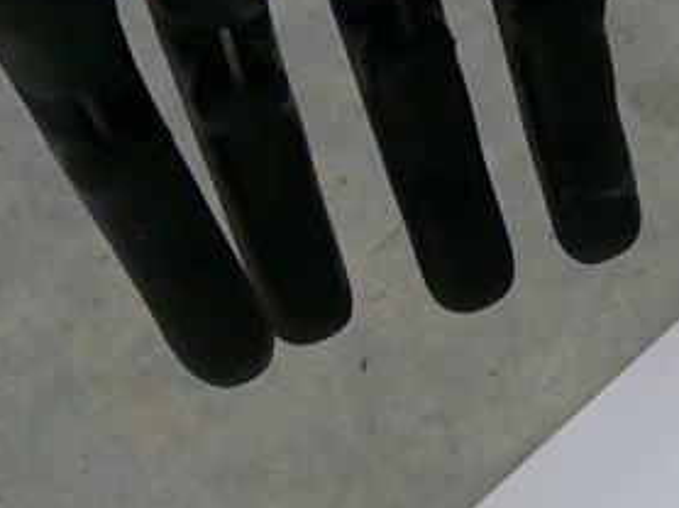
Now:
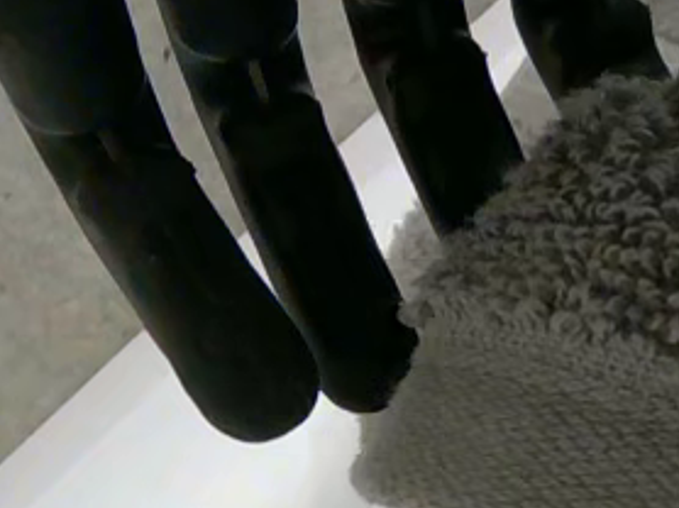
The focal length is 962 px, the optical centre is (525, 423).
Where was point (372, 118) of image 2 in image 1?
[569, 425]
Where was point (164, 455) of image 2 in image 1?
out of view
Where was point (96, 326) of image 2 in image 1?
out of view
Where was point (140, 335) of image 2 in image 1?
out of view
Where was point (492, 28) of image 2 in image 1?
out of view
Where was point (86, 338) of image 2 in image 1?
out of view
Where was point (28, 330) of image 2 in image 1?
out of view
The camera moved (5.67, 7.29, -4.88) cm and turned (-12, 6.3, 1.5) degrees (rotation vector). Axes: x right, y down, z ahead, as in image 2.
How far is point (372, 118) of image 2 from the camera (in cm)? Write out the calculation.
In image 1: (569, 425)
Lens distortion: small
Without the rotation = (569, 425) rotated by (12, -6.3, -1.5) degrees = (460, 221)
Disparity in y = 221 - 118 = 103 px
Pixels from centre = 221 - 423 = -202 px
Depth = (focal length * move down - pixels from centre * move ahead) / disparity = (962 * 7.29 - (-202) * (-4.88)) / 103 = (7012.98 - 985.76) / 103 = 6027.22 / 103 = 58.5 cm
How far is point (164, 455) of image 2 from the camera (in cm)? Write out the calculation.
In image 1: out of view, so can't triangulate
Depth ≈ 32.6 cm
